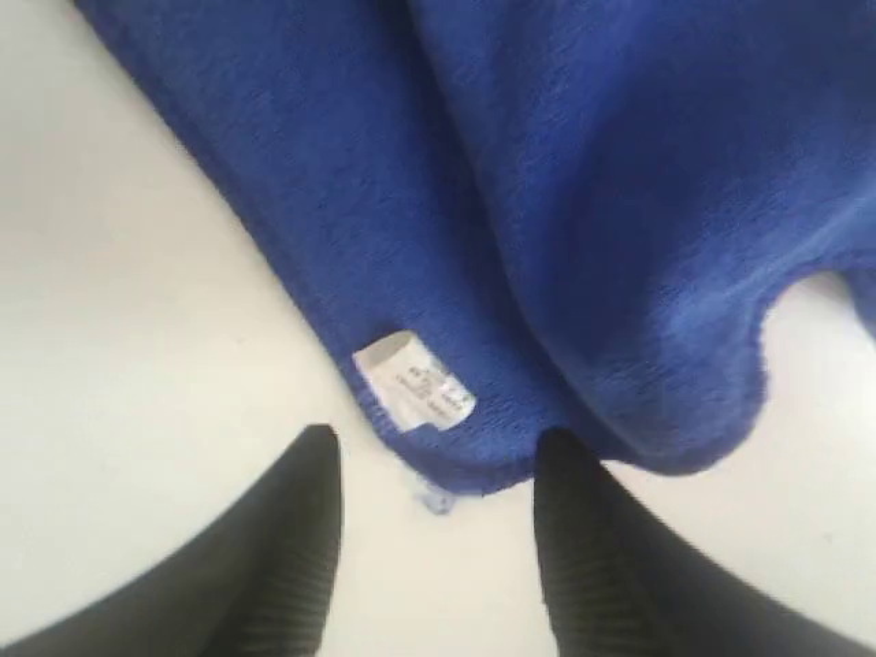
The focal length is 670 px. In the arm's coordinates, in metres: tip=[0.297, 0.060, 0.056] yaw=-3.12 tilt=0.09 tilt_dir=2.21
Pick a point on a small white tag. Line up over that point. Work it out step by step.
Small white tag: at (414, 388)
Where the gripper would land: (422, 356)
Offset right in the picture ≈ -0.002 m
Offset up in the picture ≈ -0.008 m
Picture right, in the arm's axes = (cos(yaw), sin(yaw)) = (cos(-3.12), sin(-3.12)) = (-1.000, -0.022)
Picture up, in the arm's axes = (-sin(yaw), cos(yaw)) = (0.022, -1.000)
Move = offset right × picture right + offset up × picture up = -0.002 × (-1.000, -0.022) + (-0.008) × (0.022, -1.000) = (0.002, 0.008) m
New position = tip + move = (0.297, 0.060) + (0.002, 0.008) = (0.299, 0.068) m
Distance to move = √(0.002² + 0.008²) = 0.008 m
Already lined up (within 0.02 m)? 0.008 < 0.02, so yes
